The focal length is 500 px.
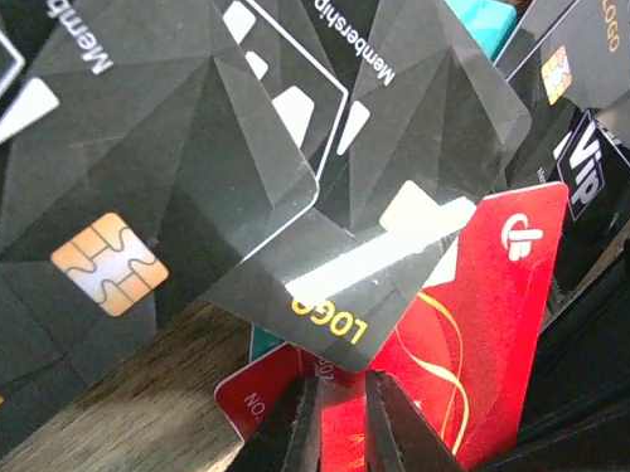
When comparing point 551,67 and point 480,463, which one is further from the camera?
point 480,463

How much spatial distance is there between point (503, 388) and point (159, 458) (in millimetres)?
74

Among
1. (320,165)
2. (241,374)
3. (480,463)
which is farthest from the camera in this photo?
(480,463)

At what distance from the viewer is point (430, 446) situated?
65 millimetres

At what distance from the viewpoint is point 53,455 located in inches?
2.95

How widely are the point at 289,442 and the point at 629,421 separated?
3.59 inches

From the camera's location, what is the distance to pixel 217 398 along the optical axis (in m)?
0.088

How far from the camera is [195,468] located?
93mm

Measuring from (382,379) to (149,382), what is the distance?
3.9 cm

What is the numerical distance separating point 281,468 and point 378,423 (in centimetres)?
1.9

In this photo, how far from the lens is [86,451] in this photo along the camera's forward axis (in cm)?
7.8

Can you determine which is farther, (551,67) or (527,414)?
(527,414)

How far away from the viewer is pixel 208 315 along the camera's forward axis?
0.081 meters

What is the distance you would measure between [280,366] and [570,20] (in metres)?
0.094

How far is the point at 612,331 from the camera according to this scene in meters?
0.127

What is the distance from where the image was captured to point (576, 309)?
0.134 metres

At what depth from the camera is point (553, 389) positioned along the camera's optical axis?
0.423 feet

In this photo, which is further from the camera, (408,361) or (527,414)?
(527,414)

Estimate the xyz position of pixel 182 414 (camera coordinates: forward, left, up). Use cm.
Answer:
(8.6, 2.3, -3.1)

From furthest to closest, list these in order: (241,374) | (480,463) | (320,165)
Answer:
(480,463) > (241,374) > (320,165)

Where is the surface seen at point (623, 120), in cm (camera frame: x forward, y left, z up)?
(9.1, -6.0, 2.2)

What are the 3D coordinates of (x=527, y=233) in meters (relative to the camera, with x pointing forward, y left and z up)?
(0.092, -0.041, 0.000)
